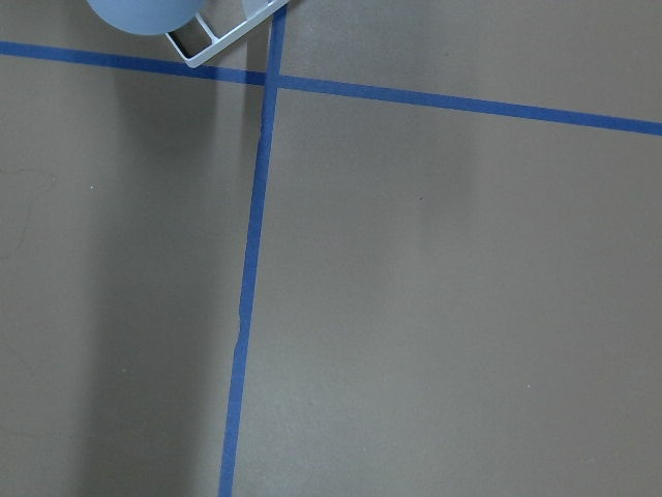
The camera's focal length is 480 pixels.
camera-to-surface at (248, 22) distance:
36.4cm
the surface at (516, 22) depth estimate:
38.4cm
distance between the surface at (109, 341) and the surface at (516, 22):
40.7cm
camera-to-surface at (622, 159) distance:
38.8cm
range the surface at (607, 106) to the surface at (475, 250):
16.1cm
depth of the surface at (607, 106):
38.8cm
